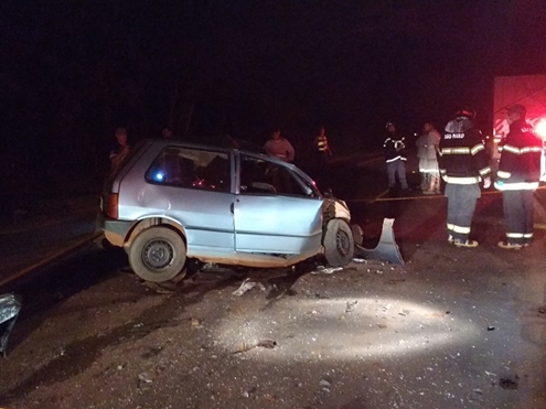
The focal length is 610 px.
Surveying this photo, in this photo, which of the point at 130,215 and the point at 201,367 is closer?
the point at 201,367

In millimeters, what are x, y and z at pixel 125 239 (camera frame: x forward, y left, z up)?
(6912, 1695, -404)

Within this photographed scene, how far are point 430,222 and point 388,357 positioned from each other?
6021 mm

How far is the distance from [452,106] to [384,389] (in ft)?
185

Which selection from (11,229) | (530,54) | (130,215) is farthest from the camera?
(530,54)

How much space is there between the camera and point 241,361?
5006mm

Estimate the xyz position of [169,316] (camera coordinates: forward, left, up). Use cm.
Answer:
(605, 104, -113)

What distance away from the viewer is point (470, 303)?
6.36 metres

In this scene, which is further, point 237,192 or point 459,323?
point 237,192

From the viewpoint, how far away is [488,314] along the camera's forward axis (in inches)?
237

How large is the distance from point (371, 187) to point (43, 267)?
33.1 ft

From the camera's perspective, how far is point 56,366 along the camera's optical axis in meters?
4.90

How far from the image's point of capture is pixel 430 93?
58.8m

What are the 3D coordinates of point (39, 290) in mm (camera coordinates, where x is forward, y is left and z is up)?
(6890, 2679, -985)

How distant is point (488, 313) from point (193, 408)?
326 cm

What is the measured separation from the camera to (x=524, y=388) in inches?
178

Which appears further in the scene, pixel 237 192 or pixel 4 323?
pixel 237 192

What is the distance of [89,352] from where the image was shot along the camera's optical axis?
518 cm

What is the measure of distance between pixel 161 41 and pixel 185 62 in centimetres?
137

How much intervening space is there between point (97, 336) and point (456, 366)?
314 cm

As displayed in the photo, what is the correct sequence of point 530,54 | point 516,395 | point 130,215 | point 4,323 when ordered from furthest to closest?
point 530,54
point 130,215
point 4,323
point 516,395

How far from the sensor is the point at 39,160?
1674 cm

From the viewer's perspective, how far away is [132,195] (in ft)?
22.2
